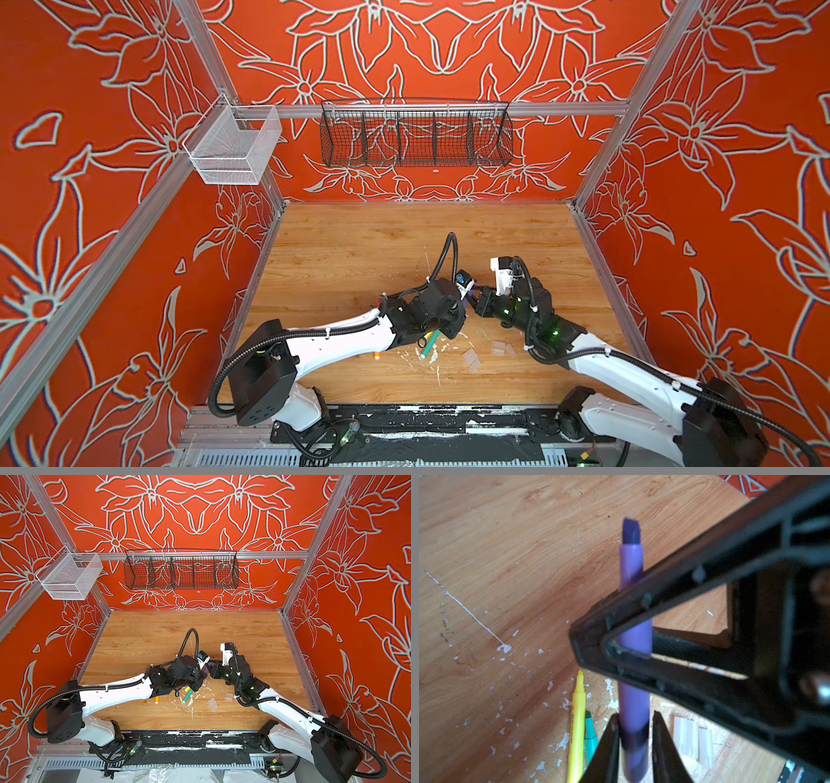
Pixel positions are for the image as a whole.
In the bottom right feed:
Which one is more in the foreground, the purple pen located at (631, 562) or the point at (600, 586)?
That's the purple pen located at (631, 562).
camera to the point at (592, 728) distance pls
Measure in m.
0.205 metres.
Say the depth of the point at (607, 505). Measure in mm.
Close to 333 millimetres.
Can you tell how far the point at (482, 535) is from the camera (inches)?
Depth: 11.5 inches.
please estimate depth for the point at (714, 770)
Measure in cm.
I'd estimate 20.4 centimetres.
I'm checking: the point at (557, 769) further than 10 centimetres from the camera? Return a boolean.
True
